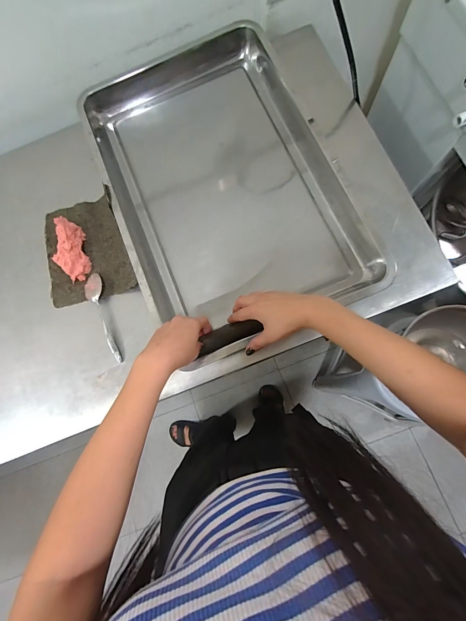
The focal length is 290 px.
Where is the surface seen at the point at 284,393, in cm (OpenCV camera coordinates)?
(21.6, 35.0, 123.6)

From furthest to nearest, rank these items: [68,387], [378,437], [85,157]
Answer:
[378,437] > [85,157] > [68,387]

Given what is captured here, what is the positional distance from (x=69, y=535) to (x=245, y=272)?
415mm

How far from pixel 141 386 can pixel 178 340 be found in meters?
0.078

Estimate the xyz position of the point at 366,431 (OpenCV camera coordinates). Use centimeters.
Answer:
(54.5, 49.4, 120.0)

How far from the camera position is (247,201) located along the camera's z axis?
564 millimetres

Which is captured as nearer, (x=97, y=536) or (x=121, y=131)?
(x=97, y=536)

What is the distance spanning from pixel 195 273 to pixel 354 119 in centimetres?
43.1

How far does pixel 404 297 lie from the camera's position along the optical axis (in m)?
0.497

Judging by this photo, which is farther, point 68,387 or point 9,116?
point 9,116

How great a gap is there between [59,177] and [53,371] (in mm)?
380

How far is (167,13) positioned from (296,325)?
0.667 meters

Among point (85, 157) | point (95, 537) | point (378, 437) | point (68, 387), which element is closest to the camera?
point (95, 537)

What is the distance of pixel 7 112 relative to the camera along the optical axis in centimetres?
58.8

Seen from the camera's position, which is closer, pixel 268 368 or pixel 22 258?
pixel 22 258

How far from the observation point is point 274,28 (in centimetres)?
61.5

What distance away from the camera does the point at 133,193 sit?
575 mm

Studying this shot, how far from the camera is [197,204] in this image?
57.9 centimetres

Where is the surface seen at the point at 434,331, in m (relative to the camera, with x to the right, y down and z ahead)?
(0.519, 0.053, 0.754)

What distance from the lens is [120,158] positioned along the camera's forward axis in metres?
0.588

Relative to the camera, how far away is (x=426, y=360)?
1.019 ft

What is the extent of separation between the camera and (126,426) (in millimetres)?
311

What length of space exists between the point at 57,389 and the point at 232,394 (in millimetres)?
852
